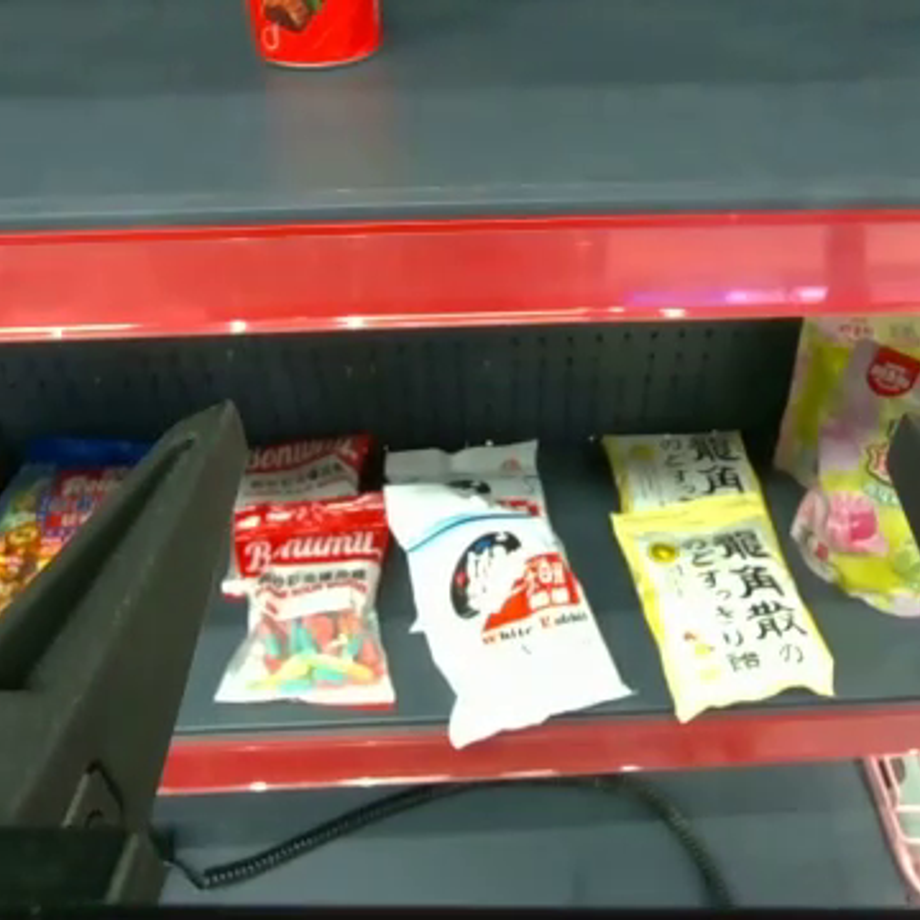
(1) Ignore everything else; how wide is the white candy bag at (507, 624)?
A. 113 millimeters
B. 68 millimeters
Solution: A. 113 millimeters
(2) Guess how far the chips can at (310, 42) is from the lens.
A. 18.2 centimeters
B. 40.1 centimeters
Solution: B. 40.1 centimeters
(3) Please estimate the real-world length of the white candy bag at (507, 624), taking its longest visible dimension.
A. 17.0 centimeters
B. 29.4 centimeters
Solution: A. 17.0 centimeters
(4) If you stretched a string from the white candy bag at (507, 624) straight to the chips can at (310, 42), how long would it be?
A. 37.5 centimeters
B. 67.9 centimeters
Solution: A. 37.5 centimeters
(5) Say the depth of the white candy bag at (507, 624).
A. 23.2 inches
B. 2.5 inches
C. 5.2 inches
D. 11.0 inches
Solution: A. 23.2 inches
